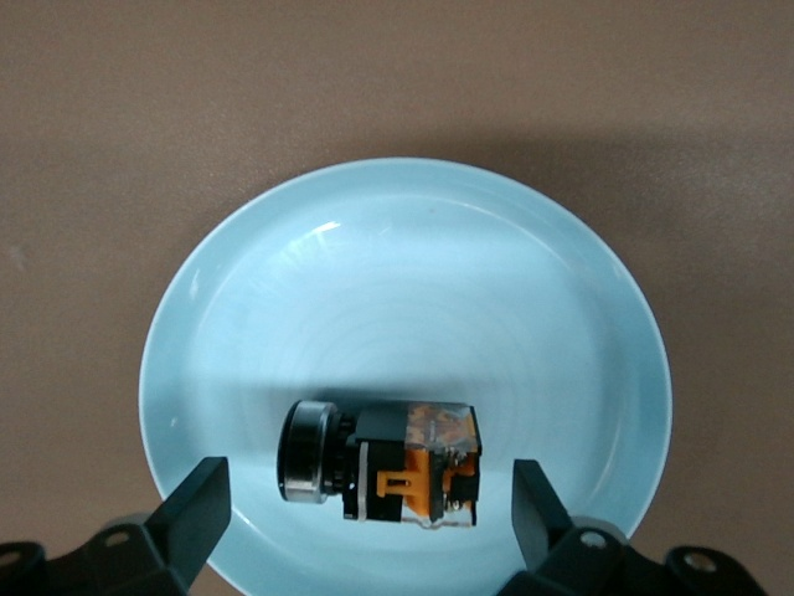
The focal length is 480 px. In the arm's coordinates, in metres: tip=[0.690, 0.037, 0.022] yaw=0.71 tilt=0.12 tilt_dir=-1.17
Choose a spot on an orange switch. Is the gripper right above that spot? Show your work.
Orange switch: pixel (393, 463)
Going straight down, the gripper lands at: (370, 485)
Gap right in the picture ≈ 0.009 m
Gap up in the picture ≈ 0.015 m
Picture right, in the arm's axes = (cos(yaw), sin(yaw)) = (cos(0.71), sin(0.71)) = (0.758, 0.652)
Picture up, in the arm's axes = (-sin(yaw), cos(yaw)) = (-0.652, 0.758)
Move = gap right × picture right + gap up × picture up = 0.009 × (0.758, 0.652) + 0.015 × (-0.652, 0.758) = (-0.003, 0.017) m
Target = tip + move = (0.690, 0.037) + (-0.003, 0.017) = (0.687, 0.054) m
Length of the move = √((-0.003)² + 0.017²) = 0.017 m
Lined up (within 0.02 m)? 0.017 < 0.02, so yes
